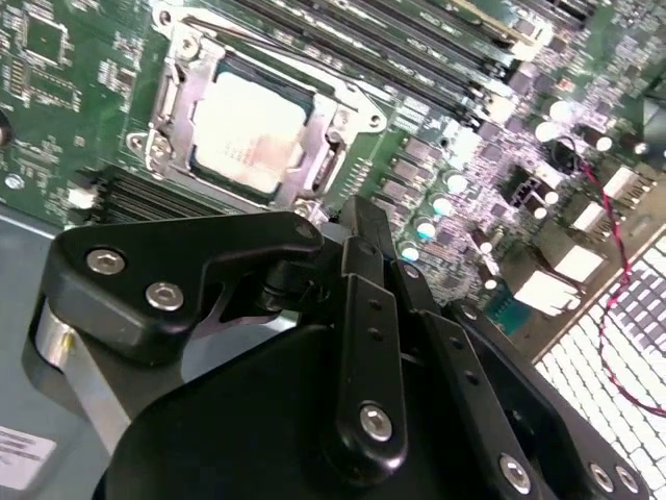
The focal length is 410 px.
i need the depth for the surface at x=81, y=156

197 mm

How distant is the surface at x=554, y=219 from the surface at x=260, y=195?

141 mm

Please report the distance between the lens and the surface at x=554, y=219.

197 mm

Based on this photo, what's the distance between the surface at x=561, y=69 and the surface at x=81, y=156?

219 mm

